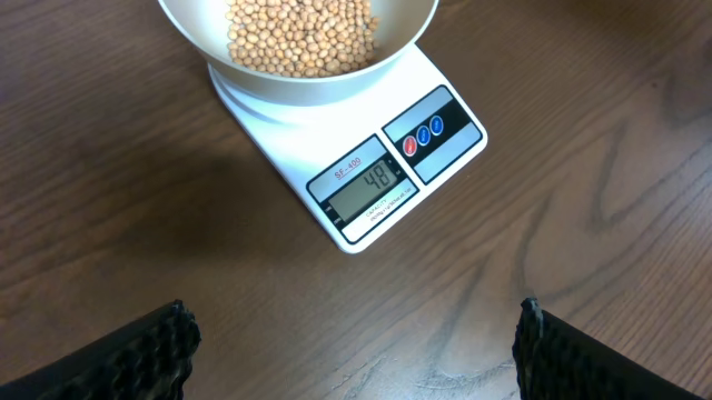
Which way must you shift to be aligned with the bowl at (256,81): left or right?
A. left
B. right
A
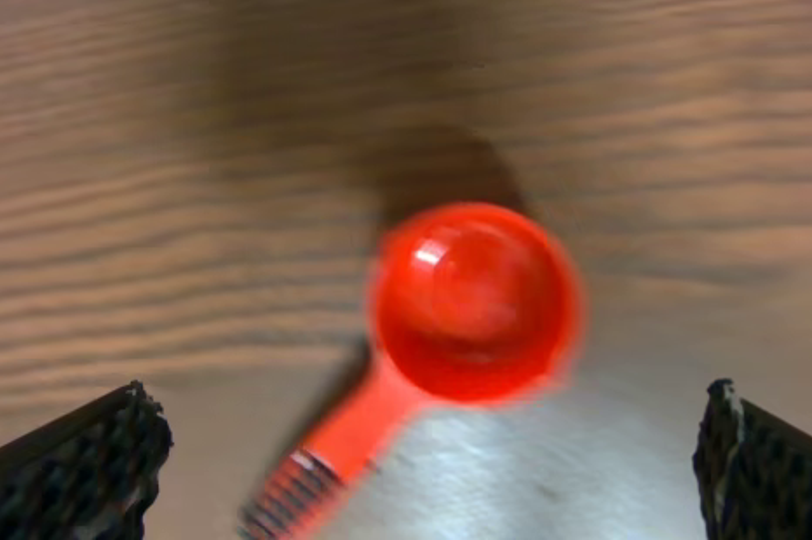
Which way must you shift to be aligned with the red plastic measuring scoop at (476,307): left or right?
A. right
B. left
A
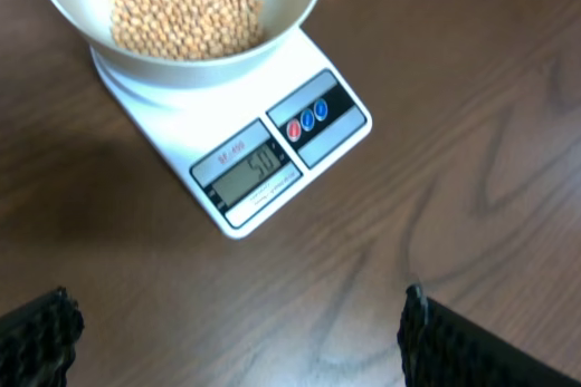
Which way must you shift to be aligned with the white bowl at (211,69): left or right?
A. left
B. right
A
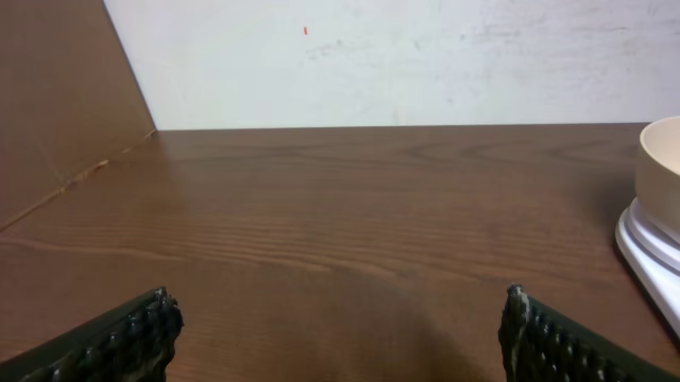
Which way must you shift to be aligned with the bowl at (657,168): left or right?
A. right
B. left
A
